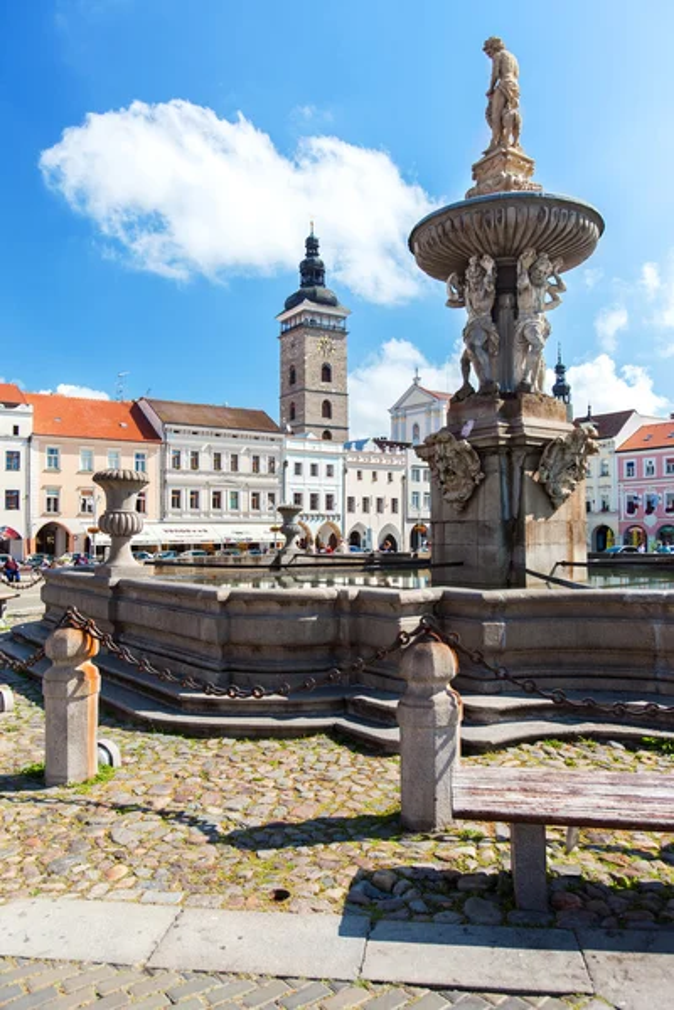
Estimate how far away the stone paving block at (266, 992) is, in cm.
282.5
